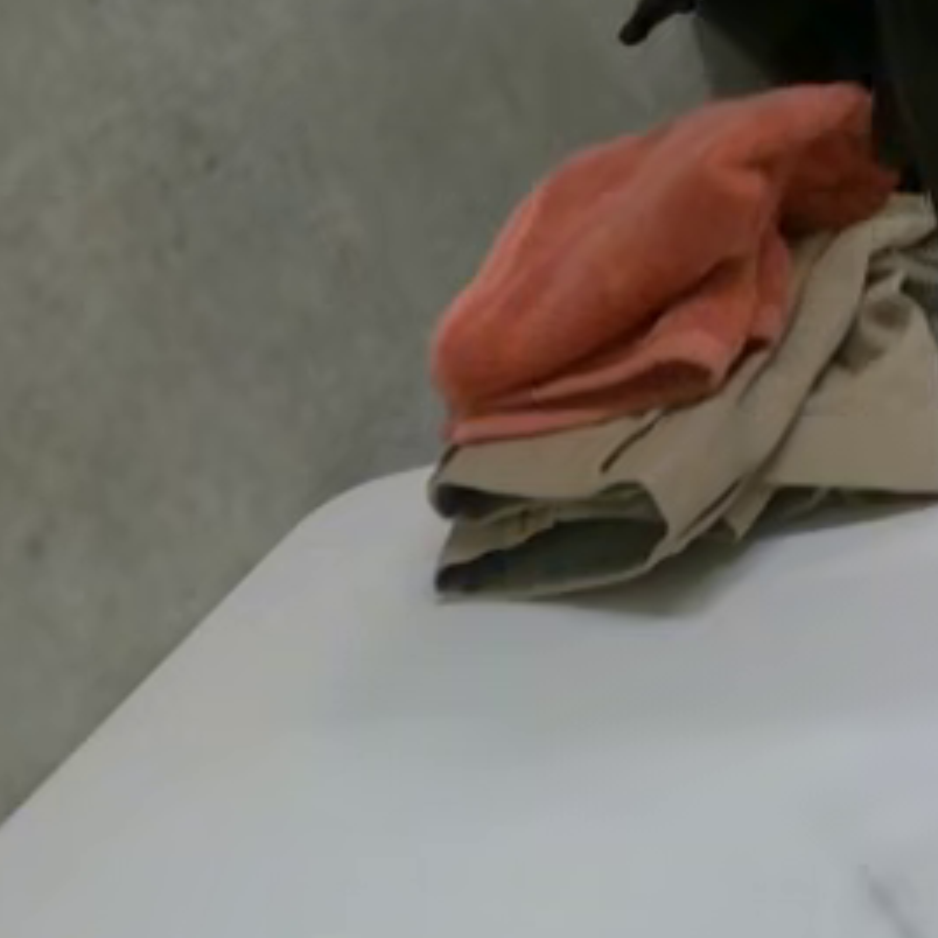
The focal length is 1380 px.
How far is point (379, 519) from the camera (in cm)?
88.3
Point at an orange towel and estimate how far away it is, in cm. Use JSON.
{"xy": [628, 285], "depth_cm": 59.1}
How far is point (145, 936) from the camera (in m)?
0.556
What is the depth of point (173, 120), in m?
0.985
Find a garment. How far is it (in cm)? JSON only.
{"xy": [838, 407], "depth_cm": 57.5}
